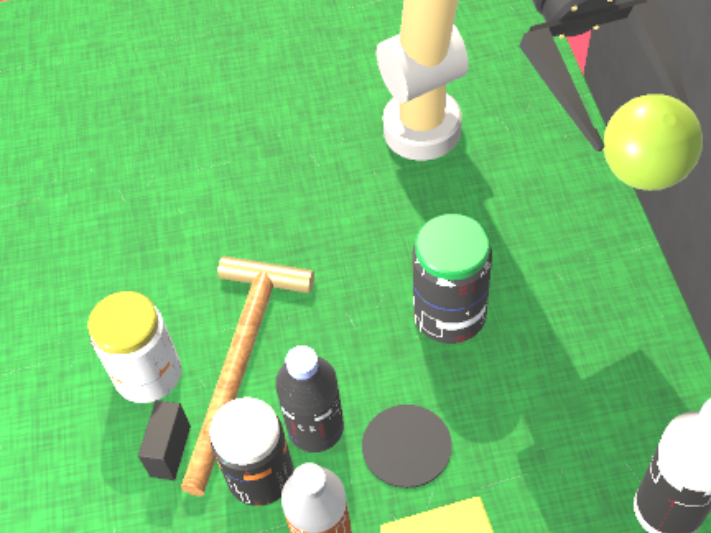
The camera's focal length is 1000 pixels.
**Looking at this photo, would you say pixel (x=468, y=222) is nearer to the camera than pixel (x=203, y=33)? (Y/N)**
Y

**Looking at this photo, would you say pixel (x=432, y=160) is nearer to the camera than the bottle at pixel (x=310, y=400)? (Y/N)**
N

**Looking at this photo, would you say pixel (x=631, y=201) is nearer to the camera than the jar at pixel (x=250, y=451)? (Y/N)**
N

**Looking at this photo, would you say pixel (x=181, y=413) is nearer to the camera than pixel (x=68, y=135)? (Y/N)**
Y

